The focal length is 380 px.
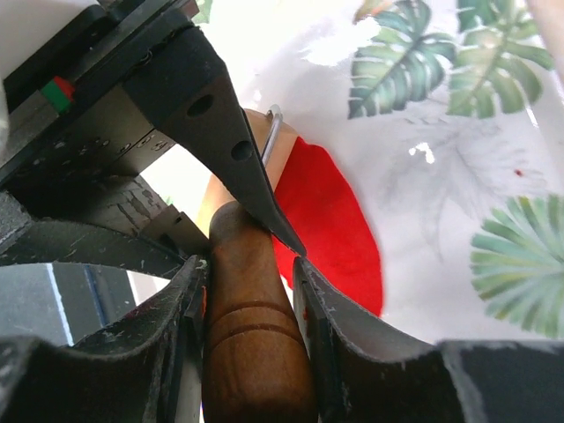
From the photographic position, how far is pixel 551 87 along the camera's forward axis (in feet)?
0.62

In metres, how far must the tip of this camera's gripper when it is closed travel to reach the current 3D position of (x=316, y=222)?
0.10

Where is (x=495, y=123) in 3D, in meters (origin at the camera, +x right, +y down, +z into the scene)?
(0.110, -0.045, 0.200)

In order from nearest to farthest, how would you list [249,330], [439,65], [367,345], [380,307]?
[367,345] → [249,330] → [439,65] → [380,307]

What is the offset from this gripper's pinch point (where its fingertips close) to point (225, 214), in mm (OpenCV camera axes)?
(-15, -20, 18)

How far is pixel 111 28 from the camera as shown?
0.09m

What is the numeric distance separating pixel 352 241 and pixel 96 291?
26.2 cm

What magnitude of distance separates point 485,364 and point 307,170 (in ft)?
0.71

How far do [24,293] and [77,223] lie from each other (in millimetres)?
403

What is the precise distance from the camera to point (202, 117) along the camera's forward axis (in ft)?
0.32

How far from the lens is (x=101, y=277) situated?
356 millimetres

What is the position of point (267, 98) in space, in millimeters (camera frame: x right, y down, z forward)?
(-10, -77, 259)

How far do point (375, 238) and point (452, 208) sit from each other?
4.5 centimetres

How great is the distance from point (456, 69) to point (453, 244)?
0.309 feet

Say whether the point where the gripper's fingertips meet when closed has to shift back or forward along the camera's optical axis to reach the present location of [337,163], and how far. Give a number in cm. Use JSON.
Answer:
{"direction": "forward", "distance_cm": 9.0}

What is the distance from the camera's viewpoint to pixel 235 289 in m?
0.12

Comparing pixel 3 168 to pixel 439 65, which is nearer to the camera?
pixel 3 168

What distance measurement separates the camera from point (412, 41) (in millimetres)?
216

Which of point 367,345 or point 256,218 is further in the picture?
point 256,218

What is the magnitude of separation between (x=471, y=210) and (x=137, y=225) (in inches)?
6.64

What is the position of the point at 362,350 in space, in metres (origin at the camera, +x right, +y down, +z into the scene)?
(0.014, 0.024, 0.066)

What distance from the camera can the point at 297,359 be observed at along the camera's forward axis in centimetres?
9.5

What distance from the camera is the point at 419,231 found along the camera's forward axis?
219 mm

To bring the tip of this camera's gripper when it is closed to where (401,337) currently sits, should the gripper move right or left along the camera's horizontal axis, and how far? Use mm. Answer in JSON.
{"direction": "right", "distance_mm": 34}

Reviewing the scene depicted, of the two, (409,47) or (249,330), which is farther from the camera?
(409,47)

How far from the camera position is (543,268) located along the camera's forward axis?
0.634 ft

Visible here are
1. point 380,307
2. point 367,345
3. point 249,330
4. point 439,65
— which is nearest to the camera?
point 367,345
